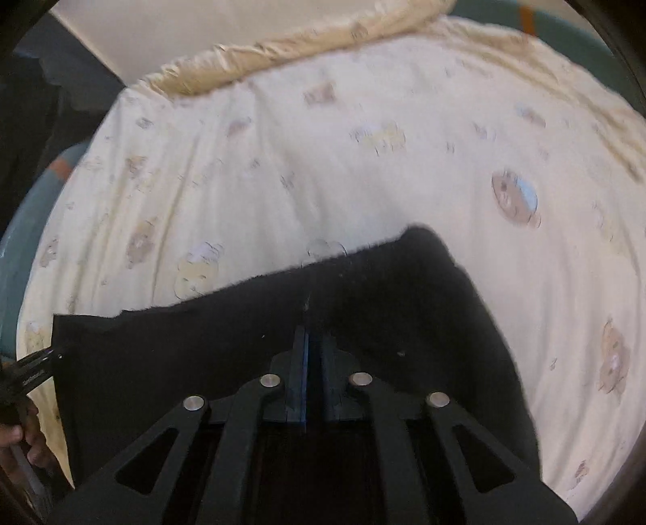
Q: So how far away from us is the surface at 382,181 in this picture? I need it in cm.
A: 20.2 cm
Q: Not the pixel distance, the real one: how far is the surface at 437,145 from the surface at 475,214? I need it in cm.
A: 9.0 cm
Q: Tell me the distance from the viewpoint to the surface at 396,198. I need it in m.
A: 0.191 m
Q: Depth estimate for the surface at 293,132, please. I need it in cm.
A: 27.7 cm
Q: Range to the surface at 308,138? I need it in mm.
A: 261 mm
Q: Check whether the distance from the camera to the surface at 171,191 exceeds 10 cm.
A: Yep
